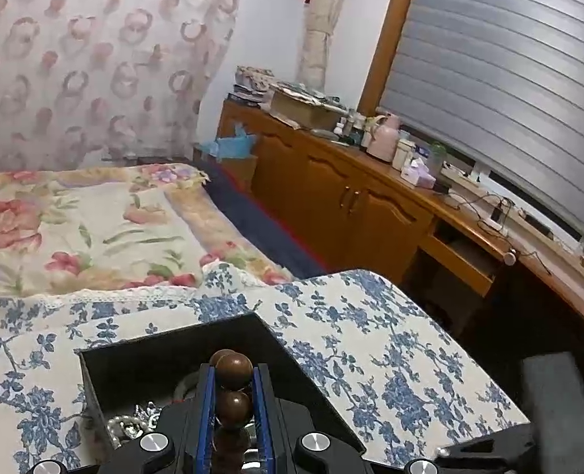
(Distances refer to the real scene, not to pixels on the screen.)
From pixel (89, 18), how far is pixel (315, 142)?
1.36 meters.

I need to know: is pixel (242, 54) nearer the camera than pixel (167, 209) is? True or false?
False.

Compute the depth of pixel (89, 18) in camera coordinates.
1.35 meters.

